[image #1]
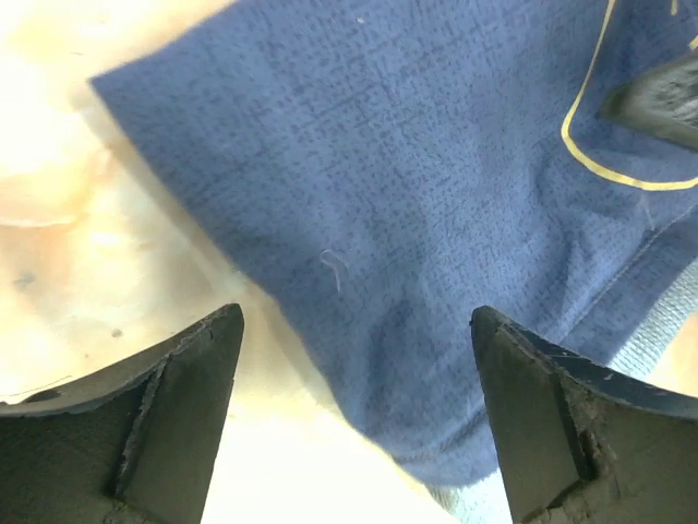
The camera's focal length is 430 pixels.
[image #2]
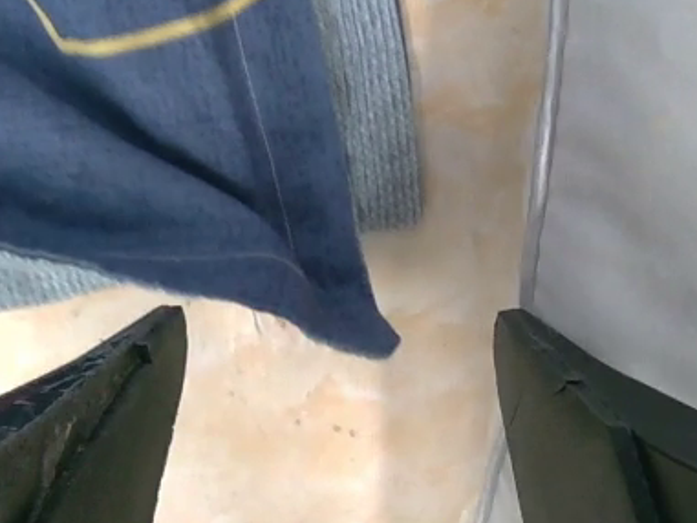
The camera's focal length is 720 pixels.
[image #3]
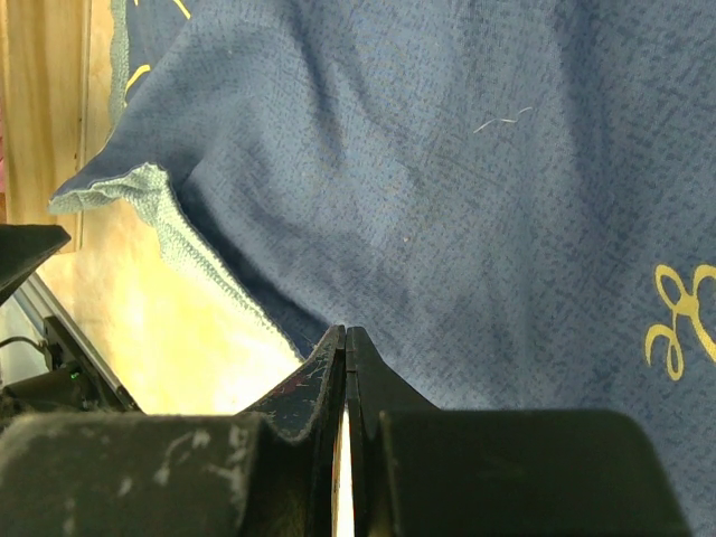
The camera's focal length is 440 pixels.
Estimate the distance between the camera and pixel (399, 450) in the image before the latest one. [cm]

approx. 25.2 centimeters

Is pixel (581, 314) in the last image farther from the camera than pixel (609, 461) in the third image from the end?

yep

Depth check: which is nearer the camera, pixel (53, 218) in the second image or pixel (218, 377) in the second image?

pixel (53, 218) in the second image

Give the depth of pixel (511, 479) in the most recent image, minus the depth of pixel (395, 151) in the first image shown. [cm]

-10.9 centimeters

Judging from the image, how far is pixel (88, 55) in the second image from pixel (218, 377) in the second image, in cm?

approx. 11.2 centimeters

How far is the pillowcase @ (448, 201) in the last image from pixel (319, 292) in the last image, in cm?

approx. 7.0 centimeters

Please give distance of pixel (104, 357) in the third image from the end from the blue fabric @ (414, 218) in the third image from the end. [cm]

approx. 11.7 centimeters

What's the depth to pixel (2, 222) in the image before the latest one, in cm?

approx. 20.5 centimeters

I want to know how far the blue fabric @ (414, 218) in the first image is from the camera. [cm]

approx. 14.7 centimeters

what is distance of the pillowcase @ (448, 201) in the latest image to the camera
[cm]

approx. 15.6 centimeters

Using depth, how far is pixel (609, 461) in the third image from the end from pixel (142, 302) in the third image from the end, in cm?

approx. 14.2 centimeters

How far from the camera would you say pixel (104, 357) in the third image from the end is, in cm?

approx. 14.5 centimeters

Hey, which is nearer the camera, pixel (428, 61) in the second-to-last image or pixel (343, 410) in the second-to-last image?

pixel (428, 61) in the second-to-last image

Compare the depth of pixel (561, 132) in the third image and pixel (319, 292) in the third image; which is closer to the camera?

pixel (561, 132) in the third image

